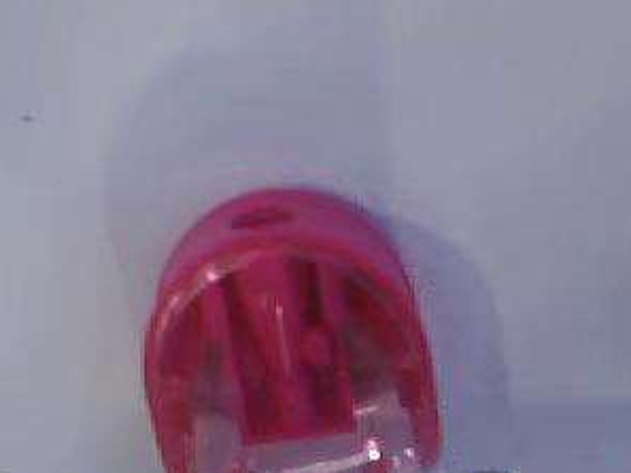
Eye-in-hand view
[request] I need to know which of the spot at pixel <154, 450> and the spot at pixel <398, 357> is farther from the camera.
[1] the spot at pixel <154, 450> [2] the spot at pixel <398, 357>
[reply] [1] the spot at pixel <154, 450>
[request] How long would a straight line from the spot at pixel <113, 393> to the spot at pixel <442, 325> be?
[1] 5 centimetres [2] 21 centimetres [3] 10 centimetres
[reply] [1] 5 centimetres
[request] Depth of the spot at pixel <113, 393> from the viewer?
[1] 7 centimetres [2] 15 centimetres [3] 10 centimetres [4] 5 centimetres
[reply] [2] 15 centimetres
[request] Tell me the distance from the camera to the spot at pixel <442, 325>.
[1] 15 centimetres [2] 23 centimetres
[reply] [1] 15 centimetres
